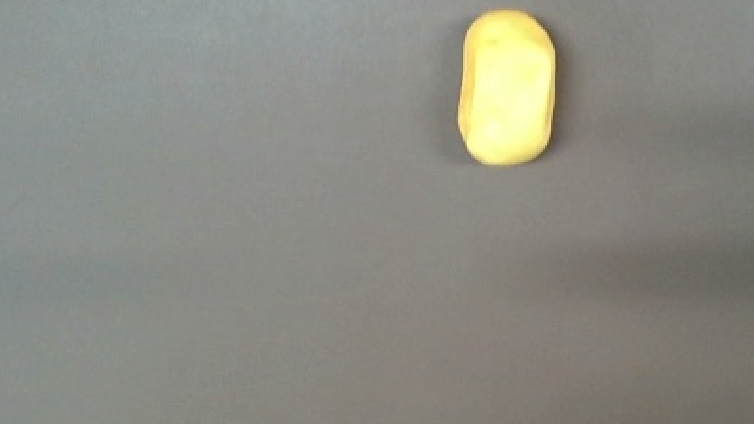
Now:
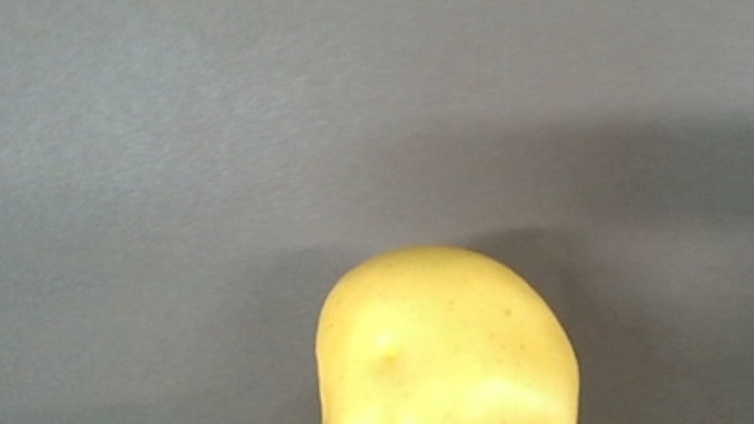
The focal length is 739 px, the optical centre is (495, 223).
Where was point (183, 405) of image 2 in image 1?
[458, 79]
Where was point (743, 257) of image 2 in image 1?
[709, 25]
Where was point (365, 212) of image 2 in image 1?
out of view
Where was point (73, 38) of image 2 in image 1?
out of view
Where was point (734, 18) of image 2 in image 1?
out of view
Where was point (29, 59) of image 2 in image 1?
out of view
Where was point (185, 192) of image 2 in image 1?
out of view
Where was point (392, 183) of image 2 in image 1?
out of view
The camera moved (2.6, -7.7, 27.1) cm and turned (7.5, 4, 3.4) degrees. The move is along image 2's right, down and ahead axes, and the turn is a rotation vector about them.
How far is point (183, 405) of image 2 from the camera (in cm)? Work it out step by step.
In image 1: (458, 79)
Lens distortion: small
Corrected for the turn = (458, 79) rotated by (-7.5, -4, -3.4) degrees = (401, 181)
Shift in y = 181 - 405 = -224 px
Pixels from centre = 181 - 223 = -42 px
Depth = (focal length × move down - pixels from centre × move ahead) / shift = (739 × (-7.7) - (-42) × 27.1) / (-224) = (-5690.3 - (-1138.2)) / (-224) = -4552.1 / (-224) = 20.3 cm
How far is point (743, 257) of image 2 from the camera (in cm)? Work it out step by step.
In image 1: (709, 25)
Lens distortion: small
Corrected for the turn = (709, 25) rotated by (-7.5, -4, -3.4) degrees = (640, 118)
Shift in y = 118 - 257 = -139 px
Pixels from centre = 118 - 223 = -105 px
Depth = (focal length × move down - pixels from centre × move ahead) / shift = (739 × (-7.7) - (-105) × 27.1) / (-139) = (-5690.3 - (-2845.5)) / (-139) = -2844.8 / (-139) = 20.5 cm
